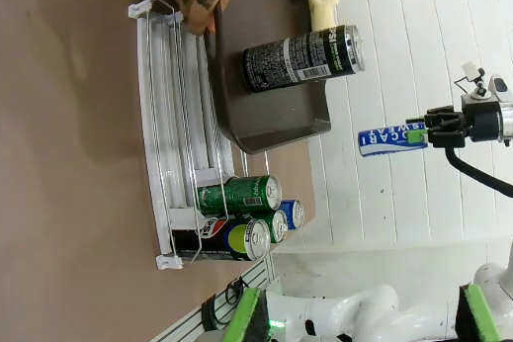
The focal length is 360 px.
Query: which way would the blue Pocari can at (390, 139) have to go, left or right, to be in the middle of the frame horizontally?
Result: left
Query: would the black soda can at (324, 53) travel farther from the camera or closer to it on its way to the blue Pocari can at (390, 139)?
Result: farther
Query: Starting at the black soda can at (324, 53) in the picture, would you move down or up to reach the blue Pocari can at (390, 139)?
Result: down
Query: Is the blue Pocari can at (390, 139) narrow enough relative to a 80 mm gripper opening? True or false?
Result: true
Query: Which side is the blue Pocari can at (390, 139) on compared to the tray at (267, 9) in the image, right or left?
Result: right
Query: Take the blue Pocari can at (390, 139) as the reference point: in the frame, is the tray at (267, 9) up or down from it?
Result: up
